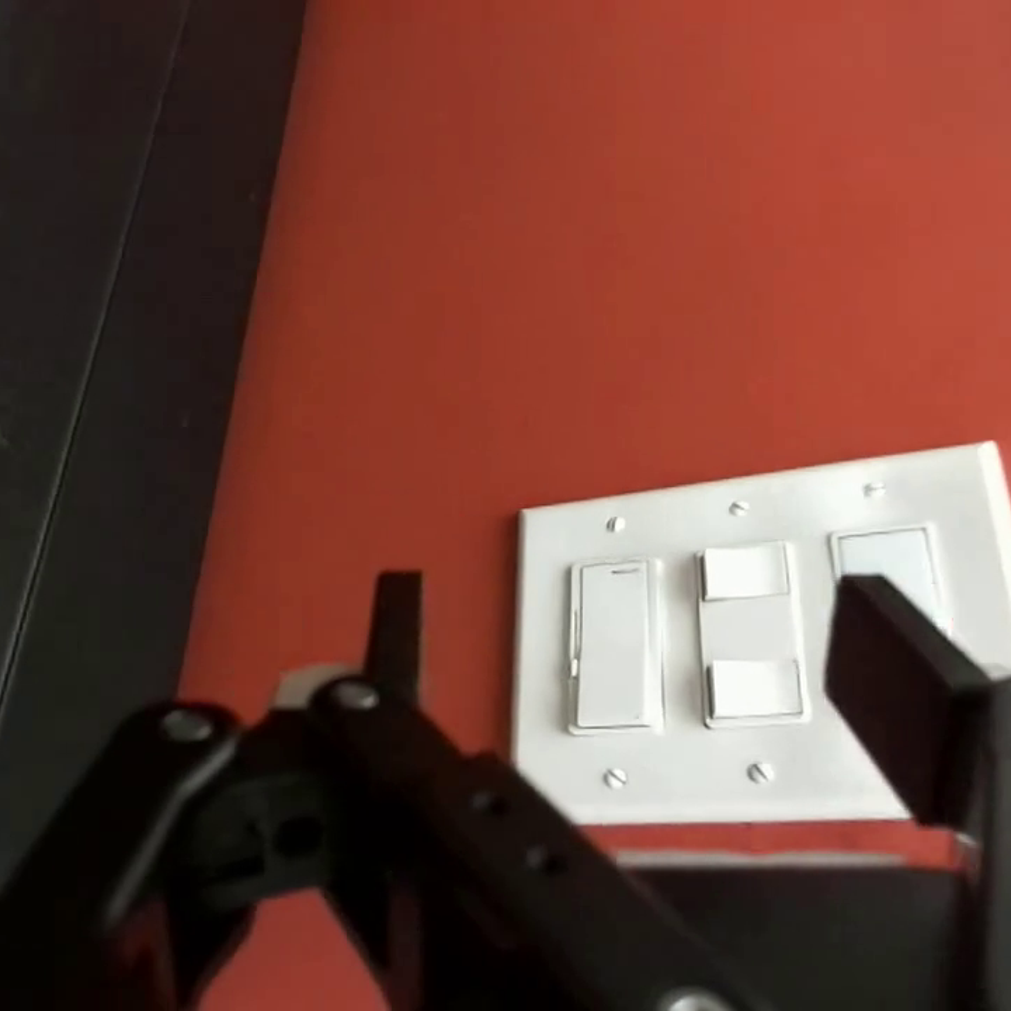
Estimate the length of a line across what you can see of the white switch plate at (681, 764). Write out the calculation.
Real size ≈ 12.1 cm
Opposite edges: (746, 477), (794, 822)
Size in pixels = √((794 − 746)² + (822 − 477)²) = 348 px
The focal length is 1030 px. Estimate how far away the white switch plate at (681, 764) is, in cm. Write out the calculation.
Depth = focal length × real size / size in pixels = 1030 × 12.1 / 348 = 35.8 cm
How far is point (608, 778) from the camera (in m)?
0.335
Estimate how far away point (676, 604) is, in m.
0.357
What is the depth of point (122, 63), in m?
0.410
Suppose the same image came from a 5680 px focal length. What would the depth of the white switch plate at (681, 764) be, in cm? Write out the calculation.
Depth = focal length × real size / size in pixels = 5680 × 12.1 / 348 = 197.5 cm
